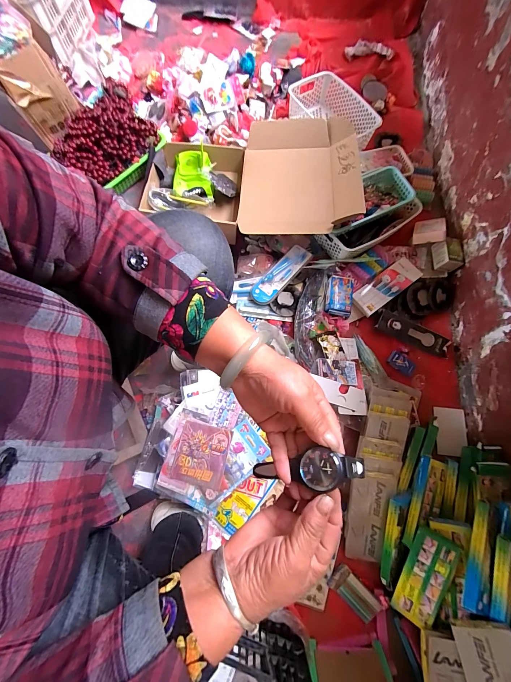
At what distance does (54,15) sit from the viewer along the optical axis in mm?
1057

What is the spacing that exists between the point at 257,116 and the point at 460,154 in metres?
0.663

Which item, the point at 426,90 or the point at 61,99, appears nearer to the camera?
the point at 61,99

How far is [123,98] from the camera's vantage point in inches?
40.74

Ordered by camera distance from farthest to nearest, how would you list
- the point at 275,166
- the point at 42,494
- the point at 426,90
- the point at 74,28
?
1. the point at 74,28
2. the point at 426,90
3. the point at 275,166
4. the point at 42,494

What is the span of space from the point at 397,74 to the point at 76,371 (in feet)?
4.859

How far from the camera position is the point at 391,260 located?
0.828 m

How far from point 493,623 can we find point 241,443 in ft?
1.744

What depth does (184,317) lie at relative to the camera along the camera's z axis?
0.271m

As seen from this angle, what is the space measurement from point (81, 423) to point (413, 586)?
2.286 feet

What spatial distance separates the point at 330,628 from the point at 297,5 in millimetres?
2174

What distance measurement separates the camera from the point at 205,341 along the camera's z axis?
0.271m

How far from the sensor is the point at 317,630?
24.69 inches

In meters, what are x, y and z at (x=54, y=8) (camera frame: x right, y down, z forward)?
(-0.749, -1.237, 1.053)

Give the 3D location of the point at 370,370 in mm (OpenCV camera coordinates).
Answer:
(306, 79, 755)

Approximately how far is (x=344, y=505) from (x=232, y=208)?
89.6cm

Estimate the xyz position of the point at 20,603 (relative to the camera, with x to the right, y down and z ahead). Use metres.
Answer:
(-0.151, 0.169, 0.182)

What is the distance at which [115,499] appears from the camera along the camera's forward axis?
377 mm

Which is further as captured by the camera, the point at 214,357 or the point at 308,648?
the point at 308,648

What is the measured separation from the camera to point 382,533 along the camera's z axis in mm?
626

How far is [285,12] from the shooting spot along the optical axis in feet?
4.070

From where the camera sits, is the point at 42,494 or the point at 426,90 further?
the point at 426,90

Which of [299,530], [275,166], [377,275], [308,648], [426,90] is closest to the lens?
[299,530]
